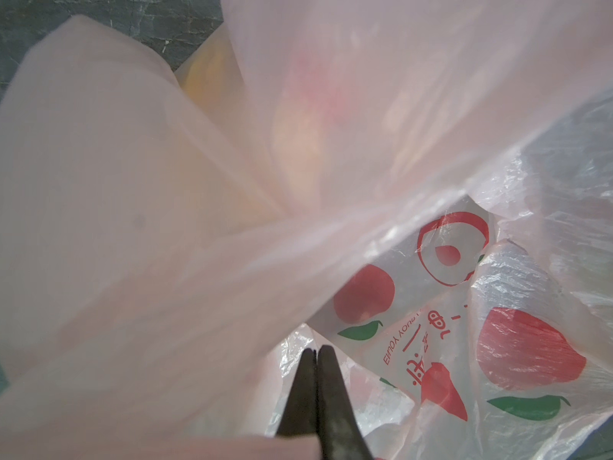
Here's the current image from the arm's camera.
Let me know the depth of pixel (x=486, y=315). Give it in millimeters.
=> The depth is 177 mm.
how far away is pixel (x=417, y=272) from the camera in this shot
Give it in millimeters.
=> The camera is 241 mm from pixel (x=417, y=272).
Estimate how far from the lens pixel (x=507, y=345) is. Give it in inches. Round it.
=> 6 in from the camera.
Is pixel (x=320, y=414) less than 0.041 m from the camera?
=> No.
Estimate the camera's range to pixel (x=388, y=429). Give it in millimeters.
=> Its depth is about 164 mm.
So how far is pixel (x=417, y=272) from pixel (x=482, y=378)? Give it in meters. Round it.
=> My estimate is 0.09 m.
